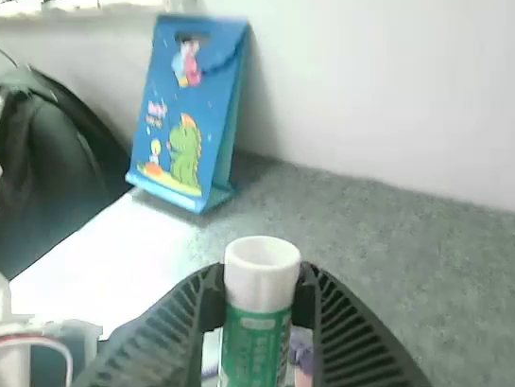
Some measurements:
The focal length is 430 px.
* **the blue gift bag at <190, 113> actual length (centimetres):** 27.8
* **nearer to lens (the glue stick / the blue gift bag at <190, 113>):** glue stick
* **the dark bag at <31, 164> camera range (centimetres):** 84.3
